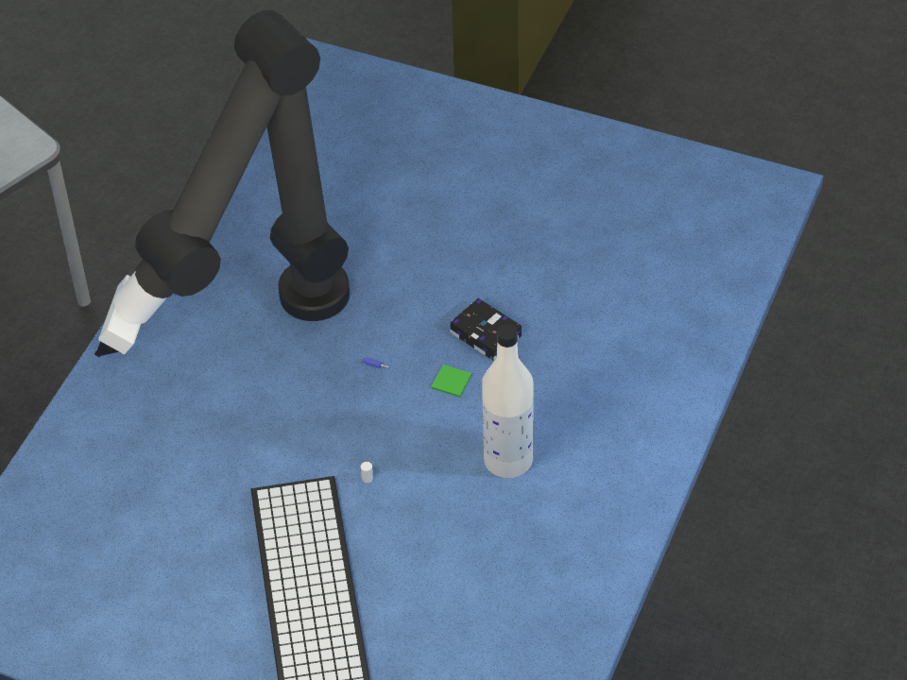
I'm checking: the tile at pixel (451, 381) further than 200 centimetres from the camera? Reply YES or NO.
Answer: YES
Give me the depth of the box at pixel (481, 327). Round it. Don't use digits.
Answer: three hundred sixty-four centimetres
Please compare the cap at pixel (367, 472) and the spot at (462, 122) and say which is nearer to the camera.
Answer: the cap at pixel (367, 472)
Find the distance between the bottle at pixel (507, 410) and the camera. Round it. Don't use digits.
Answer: three hundred thirty-five centimetres
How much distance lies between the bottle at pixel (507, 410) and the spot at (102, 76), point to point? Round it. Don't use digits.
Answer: two hundred thirty-two centimetres
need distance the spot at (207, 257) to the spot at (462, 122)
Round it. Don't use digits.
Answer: eighty-four centimetres
